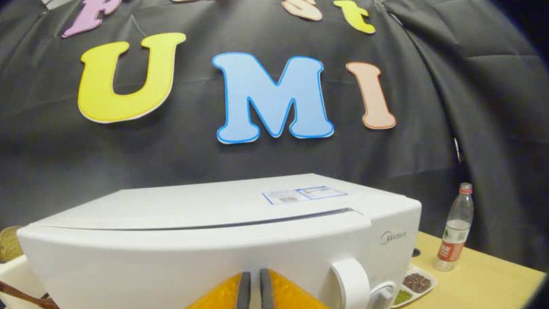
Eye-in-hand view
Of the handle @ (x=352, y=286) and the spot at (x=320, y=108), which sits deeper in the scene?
Looks like the spot at (x=320, y=108).
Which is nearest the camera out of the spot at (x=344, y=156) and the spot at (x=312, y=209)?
Pretty sure it's the spot at (x=312, y=209).
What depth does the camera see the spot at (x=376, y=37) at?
It's 0.888 metres away.
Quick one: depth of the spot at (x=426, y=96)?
Approximately 0.894 metres.
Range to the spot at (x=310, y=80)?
About 0.708 metres.
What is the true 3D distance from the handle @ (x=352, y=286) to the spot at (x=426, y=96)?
Around 1.155 metres.
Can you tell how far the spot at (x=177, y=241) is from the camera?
0.137 metres or so.
